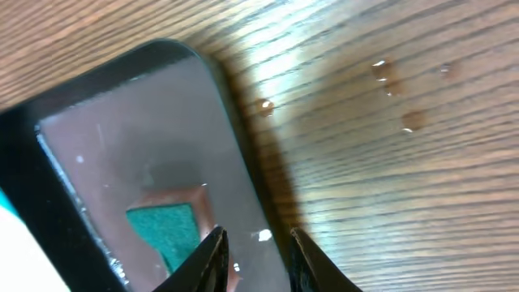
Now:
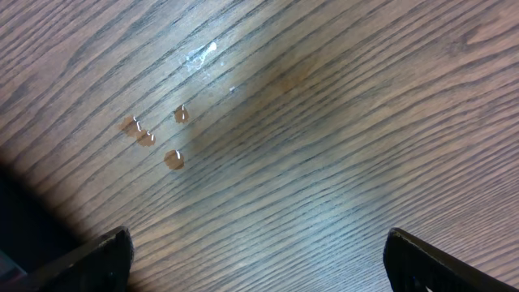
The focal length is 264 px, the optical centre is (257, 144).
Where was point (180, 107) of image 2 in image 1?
[456, 61]
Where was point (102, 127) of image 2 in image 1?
[353, 61]
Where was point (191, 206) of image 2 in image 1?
[403, 175]
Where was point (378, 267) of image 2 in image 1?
out of view
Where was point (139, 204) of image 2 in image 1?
[347, 156]
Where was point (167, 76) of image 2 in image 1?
[463, 20]
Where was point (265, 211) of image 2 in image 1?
[485, 207]
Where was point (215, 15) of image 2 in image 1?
out of view
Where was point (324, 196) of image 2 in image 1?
out of view
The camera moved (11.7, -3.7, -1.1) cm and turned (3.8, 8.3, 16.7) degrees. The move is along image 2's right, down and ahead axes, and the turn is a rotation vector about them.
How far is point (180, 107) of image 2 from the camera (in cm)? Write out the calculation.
Match in image 1: (456, 61)
Lens distortion: small
With the camera's turn undone = (456, 61) rotated by (-3.8, -8.3, -16.7) degrees = (373, 43)
Parallax in x = 373 − 180 = 193 px
Pixels from centre = 373 − 257 = 116 px
Depth = (focal length × move right − pixels from centre × move ahead) / parallax = (264 × 11.7 − 116 × (-1.1)) / 193 = (3088.8 − (-127.6)) / 193 = 3216.4 / 193 = 16.7 cm
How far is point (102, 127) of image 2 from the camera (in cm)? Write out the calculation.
Match in image 1: (353, 61)
Lens distortion: small
With the camera's turn undone = (353, 61) rotated by (-3.8, -8.3, -16.7) degrees = (287, 65)
Parallax in x = 287 − 102 = 185 px
Pixels from centre = 287 − 257 = 30 px
Depth = (focal length × move right − pixels from centre × move ahead) / parallax = (264 × 11.7 − 30 × (-1.1)) / 185 = (3088.8 − (-33)) / 185 = 3121.8 / 185 = 16.9 cm
